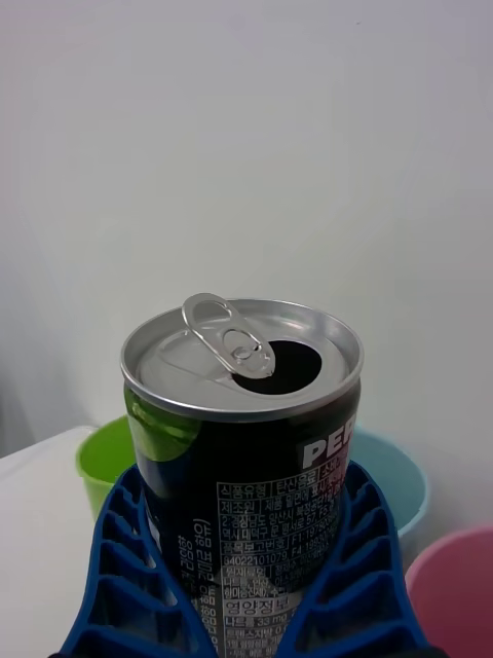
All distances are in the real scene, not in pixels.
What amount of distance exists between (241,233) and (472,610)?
379mm

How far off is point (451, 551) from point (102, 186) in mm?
621

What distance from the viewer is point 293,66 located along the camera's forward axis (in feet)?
1.181

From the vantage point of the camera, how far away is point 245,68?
1.285ft

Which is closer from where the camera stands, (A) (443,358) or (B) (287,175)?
(A) (443,358)

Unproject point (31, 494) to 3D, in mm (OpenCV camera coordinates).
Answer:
(-384, 295, 728)

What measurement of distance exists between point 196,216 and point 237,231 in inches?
2.74

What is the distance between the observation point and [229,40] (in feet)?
1.298

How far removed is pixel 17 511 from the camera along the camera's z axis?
26.80 inches

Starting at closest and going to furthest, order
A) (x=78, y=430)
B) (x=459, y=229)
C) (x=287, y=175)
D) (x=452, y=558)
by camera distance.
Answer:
(x=452, y=558) → (x=459, y=229) → (x=287, y=175) → (x=78, y=430)

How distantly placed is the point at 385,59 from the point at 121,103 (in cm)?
36.0

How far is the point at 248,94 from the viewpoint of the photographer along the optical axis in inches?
15.70

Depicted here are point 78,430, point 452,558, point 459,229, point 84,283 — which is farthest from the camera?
point 78,430

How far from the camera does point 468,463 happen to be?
348 millimetres

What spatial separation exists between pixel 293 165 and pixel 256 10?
0.143 metres

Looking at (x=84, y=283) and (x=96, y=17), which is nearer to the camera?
(x=96, y=17)

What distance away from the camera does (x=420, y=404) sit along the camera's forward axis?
1.187 ft

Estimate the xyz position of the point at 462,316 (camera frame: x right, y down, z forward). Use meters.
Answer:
(0.175, -0.013, 0.319)

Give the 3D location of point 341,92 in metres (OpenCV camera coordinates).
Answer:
(0.084, -0.203, 0.337)

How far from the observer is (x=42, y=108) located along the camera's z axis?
0.655m

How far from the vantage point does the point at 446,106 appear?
29.1 cm

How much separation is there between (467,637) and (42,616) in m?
0.467

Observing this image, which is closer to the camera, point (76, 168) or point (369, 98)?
point (369, 98)
